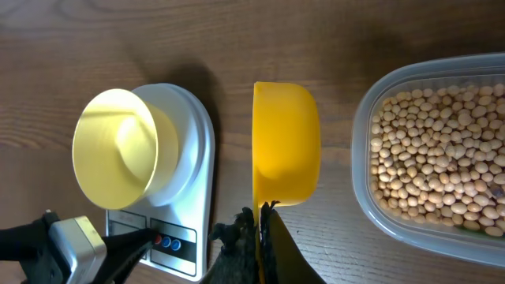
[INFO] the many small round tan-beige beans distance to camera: 168 millimeters
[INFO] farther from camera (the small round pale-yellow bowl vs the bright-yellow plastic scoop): the small round pale-yellow bowl
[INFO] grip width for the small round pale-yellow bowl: 118 millimeters
